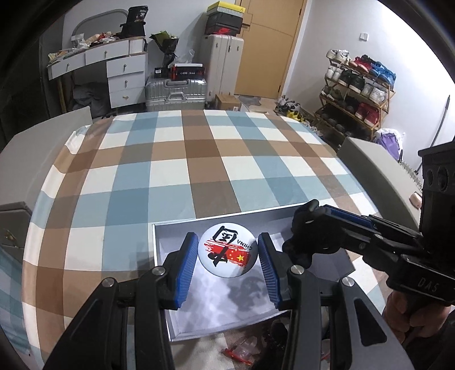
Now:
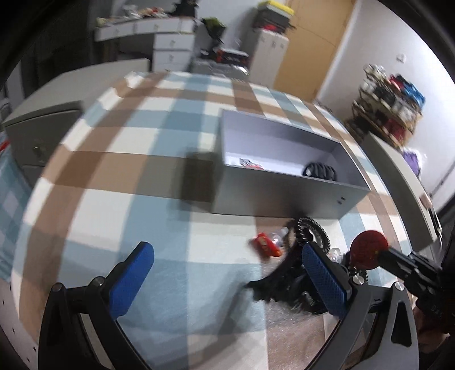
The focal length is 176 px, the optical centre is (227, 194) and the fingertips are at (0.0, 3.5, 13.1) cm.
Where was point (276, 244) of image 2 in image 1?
[244, 357]
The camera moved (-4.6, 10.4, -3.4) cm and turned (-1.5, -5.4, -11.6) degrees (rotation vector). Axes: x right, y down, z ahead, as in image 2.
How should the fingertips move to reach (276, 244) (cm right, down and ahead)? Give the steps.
Match in image 1: (244, 357)
Lens distortion: too large to triangulate
Depth: about 14.7 cm
Right of the camera: about 4.3 cm
Down from the camera: about 4.4 cm
From the fingertips = (right, down, depth) - fingertips = (4.3, 4.4, 14.7) - (0.0, 3.5, 13.1) = (4.3, 0.9, 1.6) cm
Between the fingers? maybe
